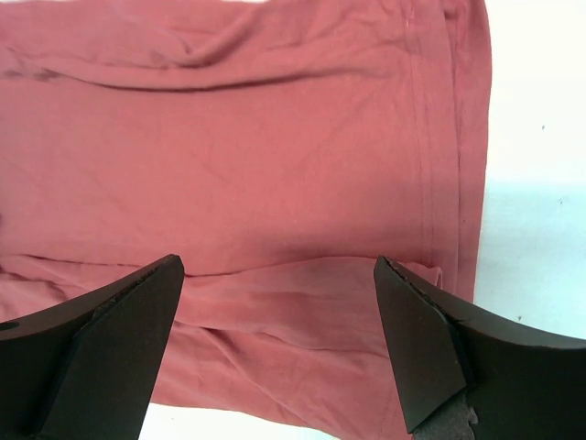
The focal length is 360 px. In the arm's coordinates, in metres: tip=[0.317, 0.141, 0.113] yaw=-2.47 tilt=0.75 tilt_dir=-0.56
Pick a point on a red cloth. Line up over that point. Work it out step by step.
Red cloth: pixel (277, 142)
Going straight down, the gripper lands at: (327, 224)
Error right in the picture: about -0.034 m
Error up in the picture: about 0.054 m
Picture right, in the arm's axes = (cos(yaw), sin(yaw)) = (cos(-2.47), sin(-2.47)) = (-0.783, -0.622)
Picture up, in the arm's axes = (-sin(yaw), cos(yaw)) = (0.622, -0.783)
Move = error right * picture right + error up * picture up = -0.034 * (-0.783, -0.622) + 0.054 * (0.622, -0.783) = (0.060, -0.021) m
New position = tip + move = (0.317, 0.141) + (0.060, -0.021) = (0.377, 0.120) m
Distance to move = sqrt(0.060^2 + (-0.021)^2) = 0.064 m
Already lined up (within 0.02 m)? 0.064 >= 0.02, so no
